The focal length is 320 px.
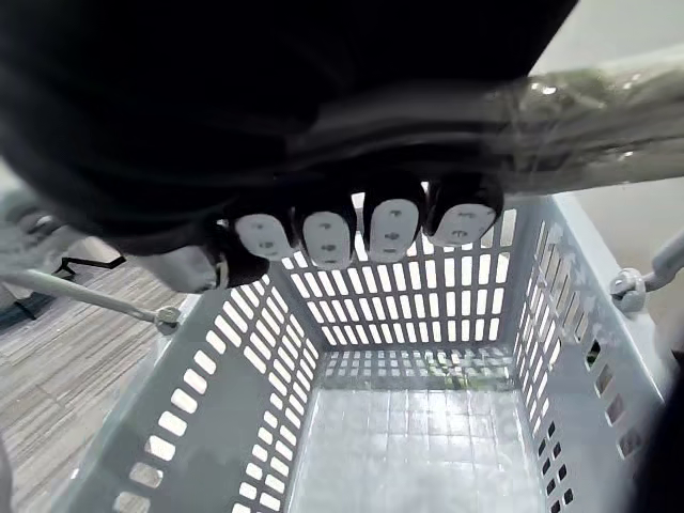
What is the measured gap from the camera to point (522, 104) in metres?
0.067

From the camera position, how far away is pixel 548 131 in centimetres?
7.3

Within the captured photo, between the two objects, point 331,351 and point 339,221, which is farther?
point 331,351

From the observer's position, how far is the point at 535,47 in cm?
5.6

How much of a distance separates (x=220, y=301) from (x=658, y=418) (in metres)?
0.238

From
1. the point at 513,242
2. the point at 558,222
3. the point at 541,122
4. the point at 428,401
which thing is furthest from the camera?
the point at 428,401

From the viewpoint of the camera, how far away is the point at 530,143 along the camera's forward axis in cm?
7.0

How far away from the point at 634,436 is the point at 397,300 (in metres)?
0.232

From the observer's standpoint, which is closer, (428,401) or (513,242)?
(513,242)

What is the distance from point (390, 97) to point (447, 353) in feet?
1.102

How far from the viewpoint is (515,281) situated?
10.44 inches

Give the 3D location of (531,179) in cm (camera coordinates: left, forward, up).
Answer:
(-4.5, 7.4, 2.1)

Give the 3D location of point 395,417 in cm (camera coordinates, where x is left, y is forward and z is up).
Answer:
(-6.2, 32.0, -14.7)

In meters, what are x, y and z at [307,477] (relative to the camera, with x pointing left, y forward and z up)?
(0.025, 0.305, -0.197)

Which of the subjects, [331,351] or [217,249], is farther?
[331,351]

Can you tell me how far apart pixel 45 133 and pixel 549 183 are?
101 mm

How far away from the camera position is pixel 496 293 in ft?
0.947

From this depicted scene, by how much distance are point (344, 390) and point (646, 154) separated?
326mm

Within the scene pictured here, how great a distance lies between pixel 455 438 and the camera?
0.297 meters

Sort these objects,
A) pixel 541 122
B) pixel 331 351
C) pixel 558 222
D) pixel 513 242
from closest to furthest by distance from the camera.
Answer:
pixel 541 122, pixel 558 222, pixel 513 242, pixel 331 351

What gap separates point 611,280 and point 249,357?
24.4 centimetres

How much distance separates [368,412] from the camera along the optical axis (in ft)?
1.088

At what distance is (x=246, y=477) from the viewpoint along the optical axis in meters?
0.250
